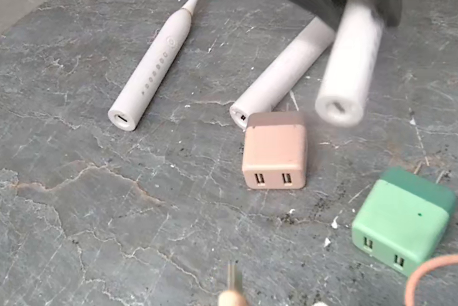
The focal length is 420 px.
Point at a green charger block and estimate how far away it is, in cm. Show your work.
Location: (405, 213)
Edge pixels: (380, 260), (425, 179)
Apparent size = sqrt((425 - 380)^2 + (260 - 179)^2) = 93 px
Physical size: about 4.9 cm
Distance from the camera = focal length * physical size / apparent size = 420 * 4.9 / 93 = 22.1 cm
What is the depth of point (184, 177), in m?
0.31
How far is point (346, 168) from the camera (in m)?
0.28
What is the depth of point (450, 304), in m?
0.22
